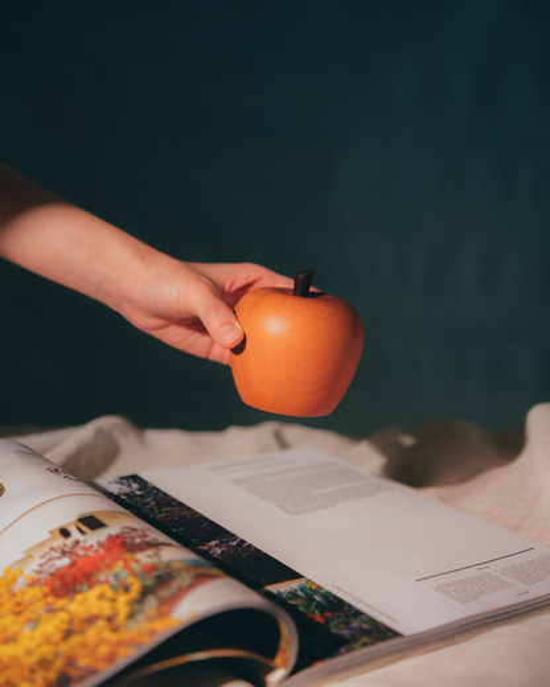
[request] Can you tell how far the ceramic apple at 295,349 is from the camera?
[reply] 550mm
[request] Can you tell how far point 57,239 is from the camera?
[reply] 707mm
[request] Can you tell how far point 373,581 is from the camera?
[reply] 488mm
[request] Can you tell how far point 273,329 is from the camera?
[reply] 552mm
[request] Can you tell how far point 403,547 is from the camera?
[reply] 533mm
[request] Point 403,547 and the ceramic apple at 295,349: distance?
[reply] 145mm
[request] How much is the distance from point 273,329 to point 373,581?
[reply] 172mm
